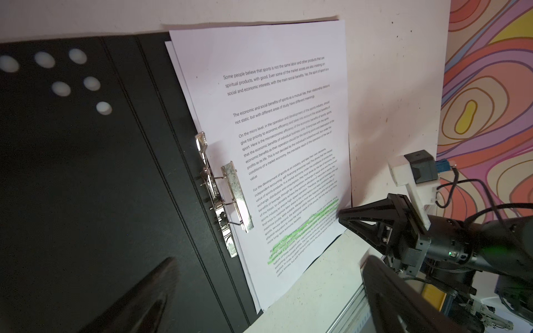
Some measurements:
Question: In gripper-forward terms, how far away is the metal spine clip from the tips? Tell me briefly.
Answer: Still 8.6 cm.

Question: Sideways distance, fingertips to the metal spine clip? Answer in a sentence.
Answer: It's 4.5 cm to the left.

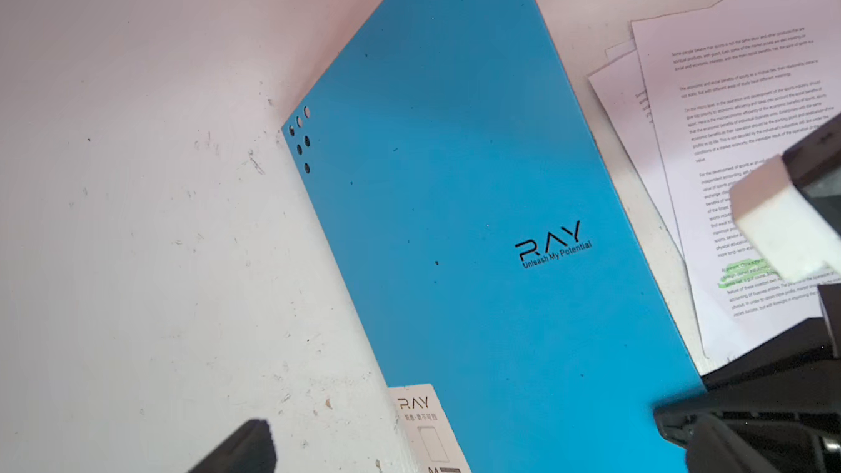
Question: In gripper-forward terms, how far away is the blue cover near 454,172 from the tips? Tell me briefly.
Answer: Still 15.7 cm.

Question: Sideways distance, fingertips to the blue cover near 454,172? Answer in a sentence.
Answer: It's 0.7 cm to the left.

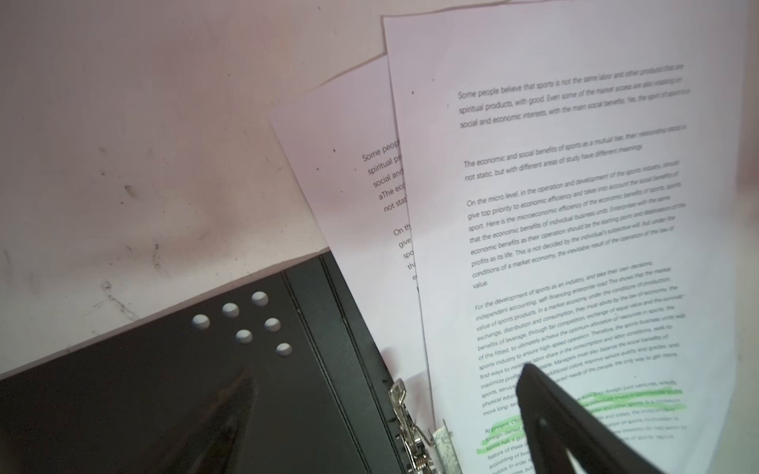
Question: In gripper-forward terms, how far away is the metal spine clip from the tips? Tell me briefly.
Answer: Still 3.2 cm.

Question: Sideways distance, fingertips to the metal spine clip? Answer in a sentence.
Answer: It's 2.2 cm to the right.

